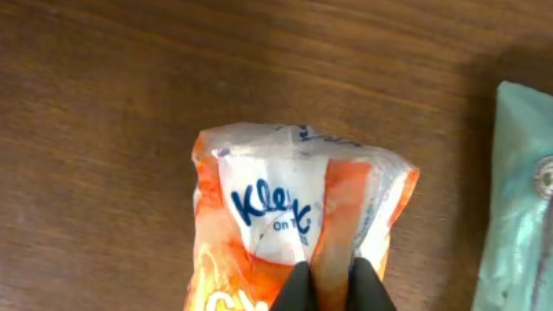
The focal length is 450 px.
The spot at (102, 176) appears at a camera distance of 17cm.
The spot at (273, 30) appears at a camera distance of 16cm.
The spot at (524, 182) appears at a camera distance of 13cm.
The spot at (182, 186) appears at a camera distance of 17cm.
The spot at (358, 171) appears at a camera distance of 9cm.
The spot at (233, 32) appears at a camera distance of 16cm.
